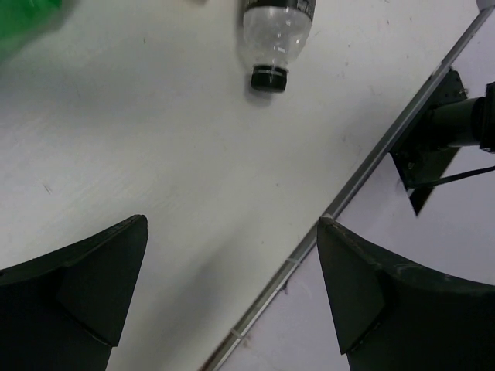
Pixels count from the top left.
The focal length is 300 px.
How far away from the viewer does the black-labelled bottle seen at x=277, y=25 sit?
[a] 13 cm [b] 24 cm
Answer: [b] 24 cm
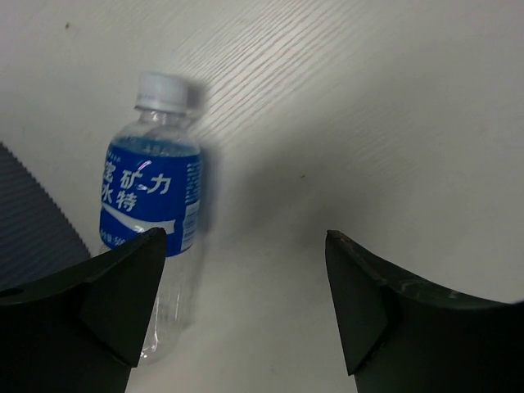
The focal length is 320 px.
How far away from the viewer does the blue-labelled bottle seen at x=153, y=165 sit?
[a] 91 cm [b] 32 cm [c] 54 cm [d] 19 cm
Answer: [d] 19 cm
